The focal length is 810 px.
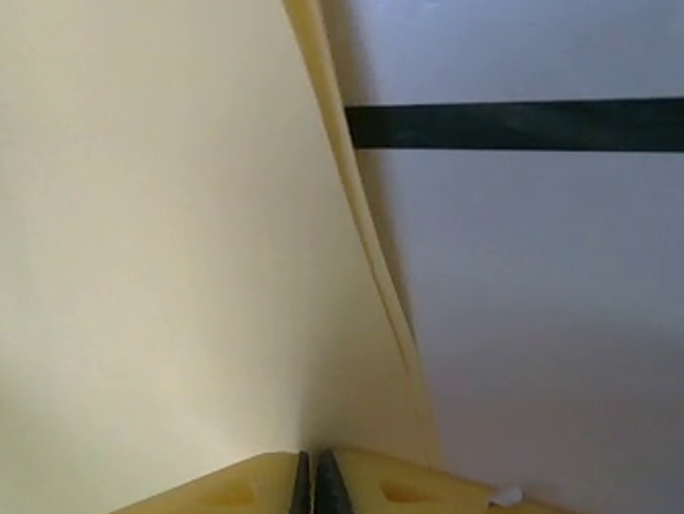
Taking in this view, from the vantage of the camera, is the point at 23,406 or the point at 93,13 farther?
the point at 23,406

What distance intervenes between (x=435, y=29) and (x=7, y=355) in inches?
3.96

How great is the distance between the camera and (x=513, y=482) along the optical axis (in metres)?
0.079

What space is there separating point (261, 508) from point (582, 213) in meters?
0.039

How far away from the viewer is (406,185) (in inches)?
2.90

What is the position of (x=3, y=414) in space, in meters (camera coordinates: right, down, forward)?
(-0.061, 0.028, 0.144)

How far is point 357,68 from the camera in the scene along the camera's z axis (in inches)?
2.84

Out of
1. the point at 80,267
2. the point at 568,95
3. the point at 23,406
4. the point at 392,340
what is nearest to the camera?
the point at 568,95

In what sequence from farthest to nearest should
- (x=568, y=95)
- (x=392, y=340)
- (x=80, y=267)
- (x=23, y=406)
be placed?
(x=23, y=406) → (x=80, y=267) → (x=392, y=340) → (x=568, y=95)

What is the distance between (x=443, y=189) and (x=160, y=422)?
0.203 feet

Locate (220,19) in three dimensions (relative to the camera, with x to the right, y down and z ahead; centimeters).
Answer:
(-1.2, -2.4, 8.0)

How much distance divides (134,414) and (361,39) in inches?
2.77

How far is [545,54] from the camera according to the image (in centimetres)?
6.1

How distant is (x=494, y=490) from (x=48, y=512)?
0.099 meters

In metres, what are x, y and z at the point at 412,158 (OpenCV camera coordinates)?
(0.006, -0.009, 0.072)

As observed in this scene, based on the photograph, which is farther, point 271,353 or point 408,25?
point 271,353

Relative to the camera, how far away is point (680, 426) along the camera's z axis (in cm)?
6.7

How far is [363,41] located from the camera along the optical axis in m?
0.071

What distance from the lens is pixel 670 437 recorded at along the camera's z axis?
0.221 ft

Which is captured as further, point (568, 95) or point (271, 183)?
point (271, 183)

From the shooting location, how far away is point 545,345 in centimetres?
7.1

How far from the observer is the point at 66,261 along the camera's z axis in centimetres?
11.4
